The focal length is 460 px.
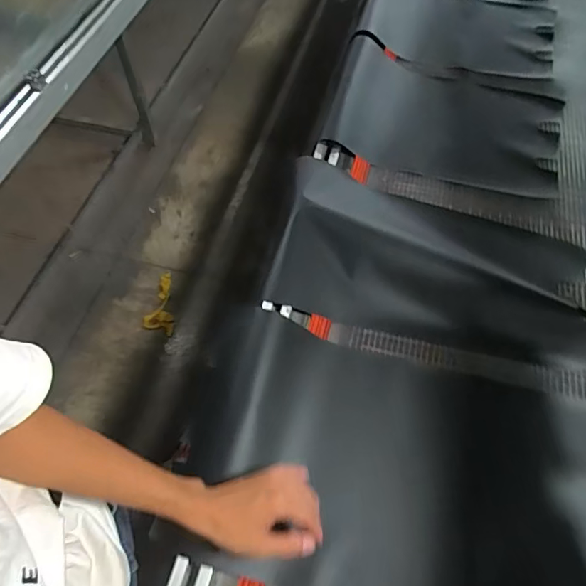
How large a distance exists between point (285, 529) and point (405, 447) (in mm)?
316

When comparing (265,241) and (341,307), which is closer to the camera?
(341,307)

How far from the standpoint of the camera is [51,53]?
45.74 inches

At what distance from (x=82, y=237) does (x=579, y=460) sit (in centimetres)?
171.5

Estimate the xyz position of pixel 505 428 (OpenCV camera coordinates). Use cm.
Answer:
(33.9, 21.6, 73.0)

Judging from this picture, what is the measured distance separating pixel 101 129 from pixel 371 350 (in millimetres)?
1769

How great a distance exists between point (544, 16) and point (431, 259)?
1.071m

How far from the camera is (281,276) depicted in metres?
0.816

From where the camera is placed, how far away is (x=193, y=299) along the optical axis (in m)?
1.673

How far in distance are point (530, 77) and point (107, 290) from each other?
1.488 meters

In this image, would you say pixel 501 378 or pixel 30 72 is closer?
pixel 501 378

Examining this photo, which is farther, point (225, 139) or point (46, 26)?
point (225, 139)

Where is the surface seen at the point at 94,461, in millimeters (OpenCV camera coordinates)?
(-198, 167, 454)

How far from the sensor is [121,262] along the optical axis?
5.745 ft

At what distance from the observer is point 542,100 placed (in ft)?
3.718

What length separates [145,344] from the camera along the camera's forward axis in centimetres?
160.1

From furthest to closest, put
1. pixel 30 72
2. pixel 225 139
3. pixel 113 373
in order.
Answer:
1. pixel 225 139
2. pixel 113 373
3. pixel 30 72

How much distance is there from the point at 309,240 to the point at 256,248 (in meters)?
0.937

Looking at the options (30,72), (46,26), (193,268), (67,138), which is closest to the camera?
(30,72)

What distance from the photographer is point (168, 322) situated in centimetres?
163.6

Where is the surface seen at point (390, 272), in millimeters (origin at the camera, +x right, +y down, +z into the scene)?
(175, -38, 818)

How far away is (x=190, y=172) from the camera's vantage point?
1.956 m

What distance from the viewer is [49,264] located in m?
1.702
